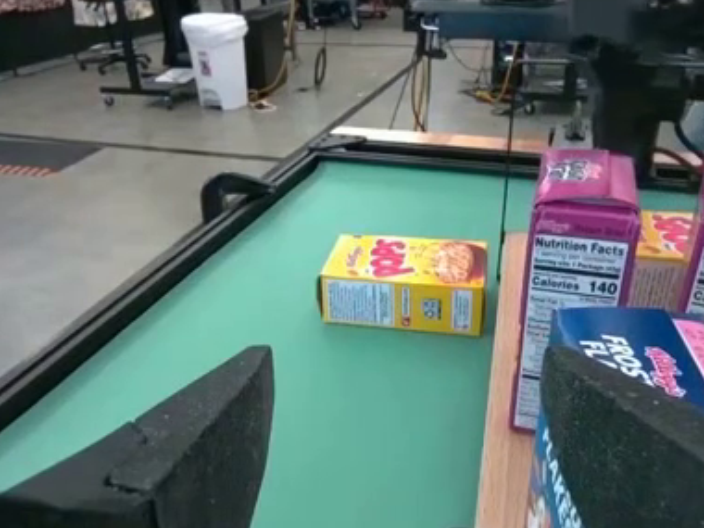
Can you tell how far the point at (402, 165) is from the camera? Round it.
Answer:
I'd estimate 73 cm.
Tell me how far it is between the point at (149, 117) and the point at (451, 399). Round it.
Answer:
Roughly 328 cm in a straight line.
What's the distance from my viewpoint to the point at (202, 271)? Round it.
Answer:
The depth is 53 cm.
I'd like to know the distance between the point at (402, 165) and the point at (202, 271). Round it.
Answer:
It's about 30 cm.
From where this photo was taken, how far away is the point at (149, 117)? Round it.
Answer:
Looks like 331 cm.
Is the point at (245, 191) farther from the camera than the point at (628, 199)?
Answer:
Yes
